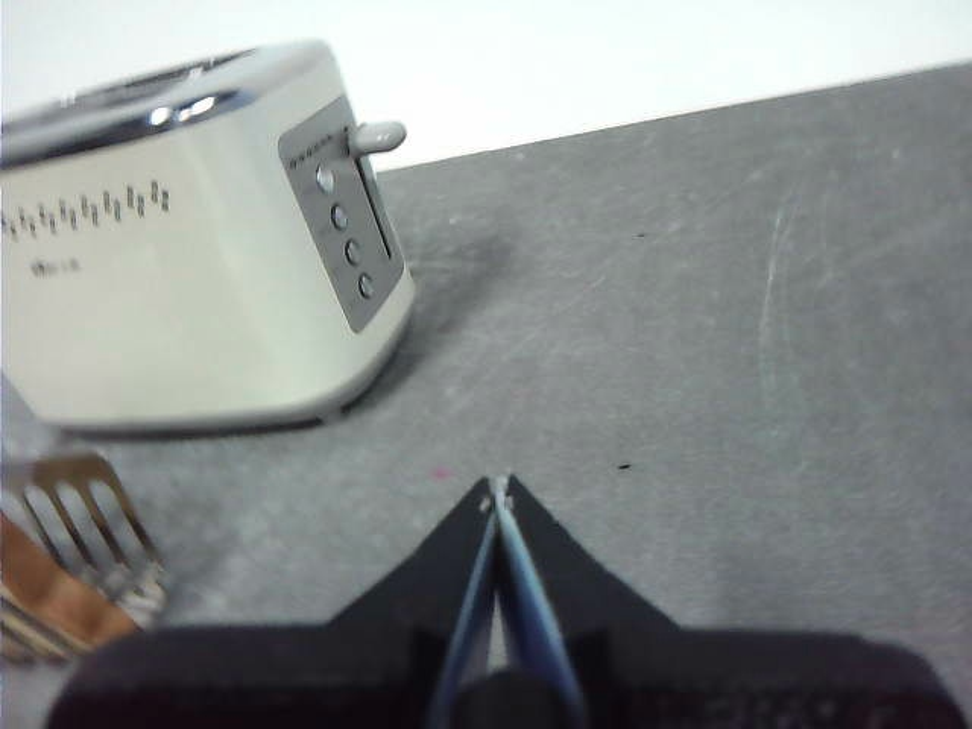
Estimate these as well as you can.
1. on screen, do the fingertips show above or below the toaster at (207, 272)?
Below.
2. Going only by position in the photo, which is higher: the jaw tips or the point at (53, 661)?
The jaw tips.
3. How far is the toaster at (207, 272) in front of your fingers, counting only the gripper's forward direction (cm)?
About 21.9 cm.
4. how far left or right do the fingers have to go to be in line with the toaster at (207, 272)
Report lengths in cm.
Left: 14.0 cm.
